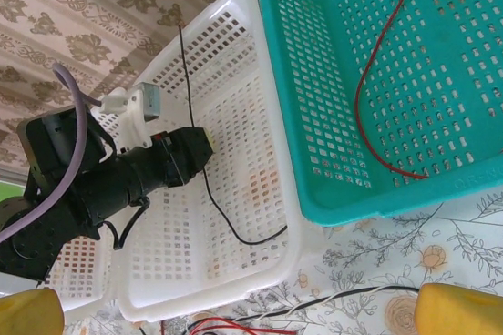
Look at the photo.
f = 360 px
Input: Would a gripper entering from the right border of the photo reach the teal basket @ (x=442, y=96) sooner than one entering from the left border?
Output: yes
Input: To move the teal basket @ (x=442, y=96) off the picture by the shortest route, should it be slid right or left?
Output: right
